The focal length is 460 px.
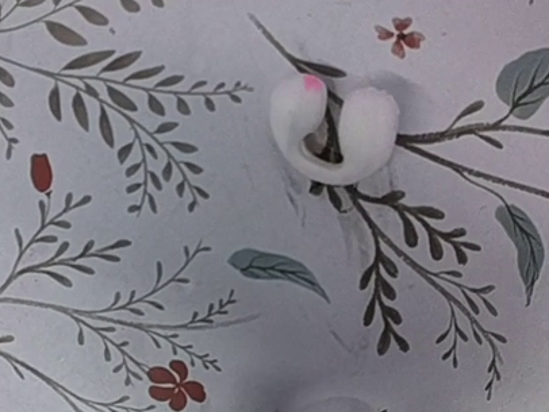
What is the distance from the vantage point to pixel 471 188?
4.19 inches

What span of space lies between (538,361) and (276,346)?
0.07 metres

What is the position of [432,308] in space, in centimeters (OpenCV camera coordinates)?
(3.9, 2.5, 10.8)

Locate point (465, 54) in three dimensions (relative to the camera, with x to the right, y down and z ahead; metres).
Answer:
(0.048, -0.038, 0.105)

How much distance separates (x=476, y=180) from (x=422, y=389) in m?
0.06

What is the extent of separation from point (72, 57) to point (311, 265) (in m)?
0.08

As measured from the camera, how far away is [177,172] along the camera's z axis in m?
0.10

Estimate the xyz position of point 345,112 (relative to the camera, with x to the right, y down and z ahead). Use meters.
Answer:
(0.015, -0.019, 0.093)

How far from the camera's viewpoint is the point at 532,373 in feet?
0.36

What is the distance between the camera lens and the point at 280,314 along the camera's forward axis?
4.18 inches

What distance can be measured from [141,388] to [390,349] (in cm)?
6.3

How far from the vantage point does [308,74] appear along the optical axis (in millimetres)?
94

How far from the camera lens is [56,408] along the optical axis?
105mm

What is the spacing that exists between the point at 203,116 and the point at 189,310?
4.5cm

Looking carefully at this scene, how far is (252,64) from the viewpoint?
0.10 m

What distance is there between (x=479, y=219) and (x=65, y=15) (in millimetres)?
114

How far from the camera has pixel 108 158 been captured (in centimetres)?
10.3

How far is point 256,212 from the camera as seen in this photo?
0.344ft
